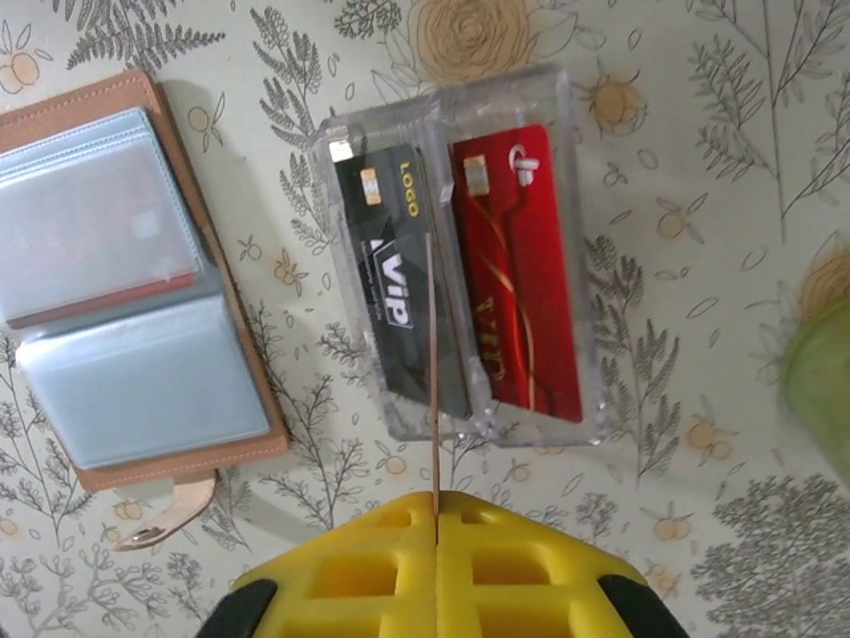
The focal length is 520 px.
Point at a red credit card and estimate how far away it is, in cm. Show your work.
Position in the image: (506, 200)
Opposite edges: (496, 134), (533, 409)
Apparent size = √((533 − 496)² + (409 − 134)²) = 277 px
True size ≈ 8.4 cm
Distance from the camera = focal length × true size / apparent size = 520 × 8.4 / 277 = 15.8 cm
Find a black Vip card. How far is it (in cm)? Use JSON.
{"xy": [381, 182], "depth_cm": 16.0}
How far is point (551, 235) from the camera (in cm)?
13.7
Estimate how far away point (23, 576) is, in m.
0.268
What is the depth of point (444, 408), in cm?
17.4
